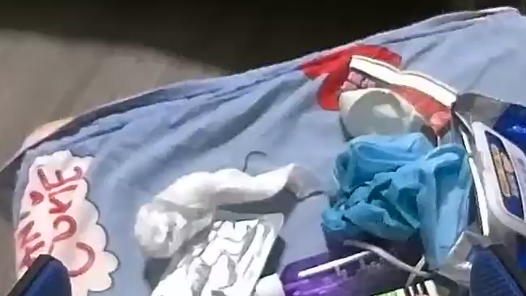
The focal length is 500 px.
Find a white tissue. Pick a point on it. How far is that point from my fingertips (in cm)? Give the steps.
Where the fingertips would meet: pixel (271, 247), depth ≈ 13.1 cm
White tissue: pixel (184, 209), depth ≈ 32.2 cm
Forward = object depth − fingertip depth = 32.2 − 13.1 = 19.1 cm
Right of the fingertips ≈ -5.8 cm
Down from the fingertips ≈ 2.6 cm
Straight-line distance = √(forward² + right² + down²) = √(19.1² + (-5.8)² + 2.6²) = 20.1 cm
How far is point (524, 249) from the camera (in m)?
0.26
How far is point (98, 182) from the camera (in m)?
0.36
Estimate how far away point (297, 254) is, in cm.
33.1
